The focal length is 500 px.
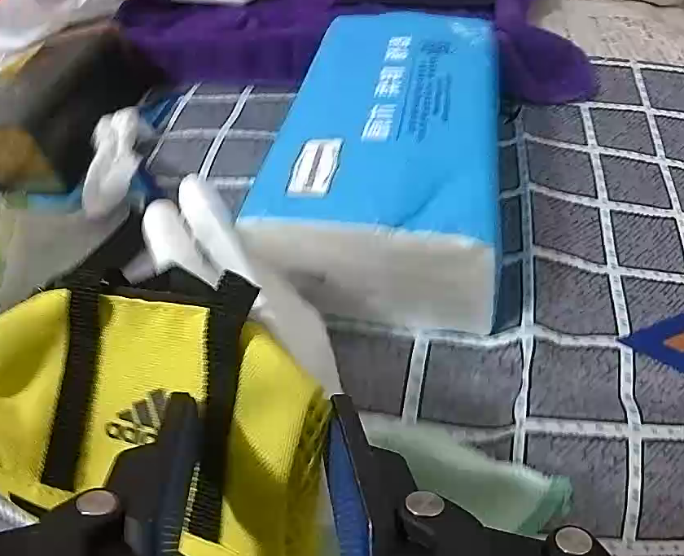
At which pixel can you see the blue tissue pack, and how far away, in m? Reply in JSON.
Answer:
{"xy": [387, 181], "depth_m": 0.162}

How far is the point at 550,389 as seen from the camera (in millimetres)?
163

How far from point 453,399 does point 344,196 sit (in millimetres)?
80

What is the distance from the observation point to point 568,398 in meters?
0.159

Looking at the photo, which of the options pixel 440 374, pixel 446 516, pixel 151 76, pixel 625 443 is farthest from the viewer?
pixel 151 76

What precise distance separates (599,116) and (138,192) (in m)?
0.269

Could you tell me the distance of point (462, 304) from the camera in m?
0.172

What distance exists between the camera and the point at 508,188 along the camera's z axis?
227 mm

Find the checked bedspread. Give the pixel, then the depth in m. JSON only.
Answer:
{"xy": [614, 378], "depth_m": 0.162}

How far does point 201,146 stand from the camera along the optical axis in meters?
0.283

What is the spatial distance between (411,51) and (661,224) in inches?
5.66

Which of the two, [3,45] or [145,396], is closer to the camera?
[145,396]

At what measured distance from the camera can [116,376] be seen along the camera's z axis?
125mm

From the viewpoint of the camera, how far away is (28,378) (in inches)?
4.88

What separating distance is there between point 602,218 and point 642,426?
104 millimetres

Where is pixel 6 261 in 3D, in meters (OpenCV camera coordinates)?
(-0.177, -0.009, 0.224)

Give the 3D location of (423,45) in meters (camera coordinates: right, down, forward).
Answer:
(0.041, -0.106, 0.210)

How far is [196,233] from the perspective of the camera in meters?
0.175

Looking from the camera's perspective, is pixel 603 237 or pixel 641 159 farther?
pixel 641 159
